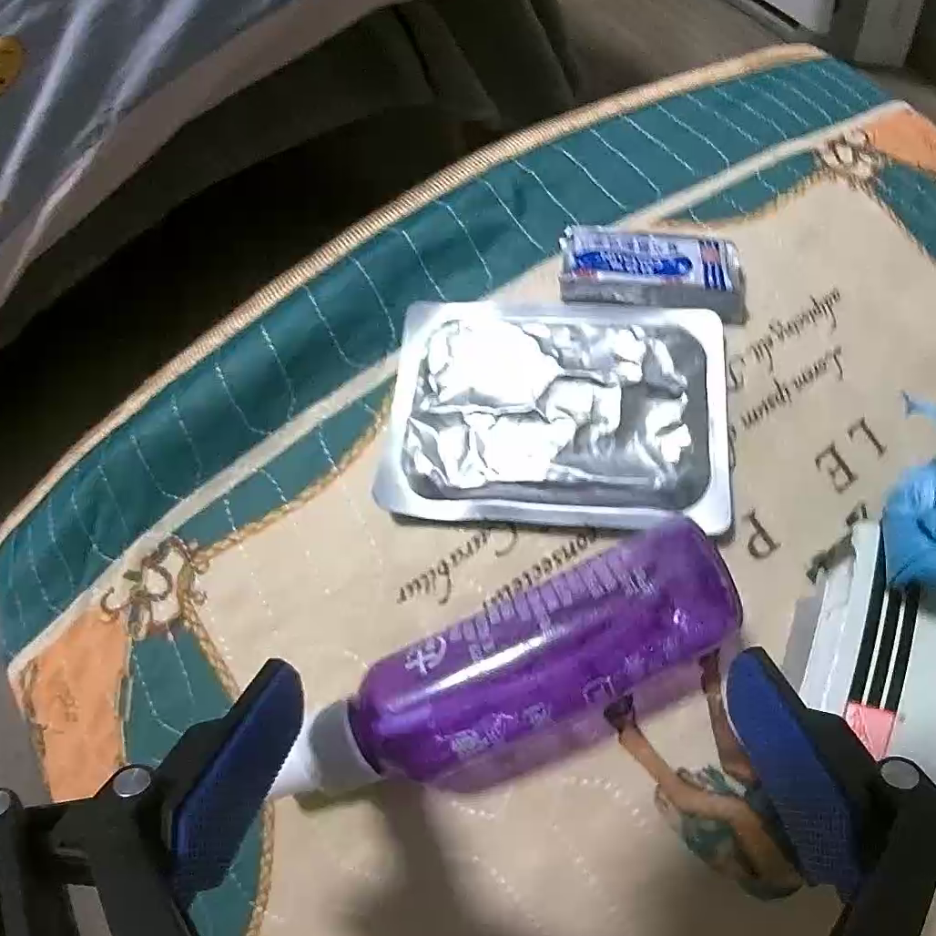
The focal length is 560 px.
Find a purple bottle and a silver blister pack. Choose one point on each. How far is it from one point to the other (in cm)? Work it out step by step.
Purple bottle: pixel (554, 664), depth ≈ 11.5 cm
Silver blister pack: pixel (559, 418), depth ≈ 14.8 cm
Offset in the image plane ≈ 5.7 cm
Depth offset = 14.8 − 11.5 = 3.3 cm
Straight-line distance = √(offset in the image plane² + depth offset²) = √(5.7² + 3.3²) = 6.6 cm
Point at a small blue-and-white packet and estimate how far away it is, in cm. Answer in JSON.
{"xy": [655, 272], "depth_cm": 15.7}
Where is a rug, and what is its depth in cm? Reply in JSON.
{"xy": [518, 910], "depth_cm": 11.8}
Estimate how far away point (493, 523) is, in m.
0.15
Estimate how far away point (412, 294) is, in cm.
17.2
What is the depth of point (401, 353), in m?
0.17
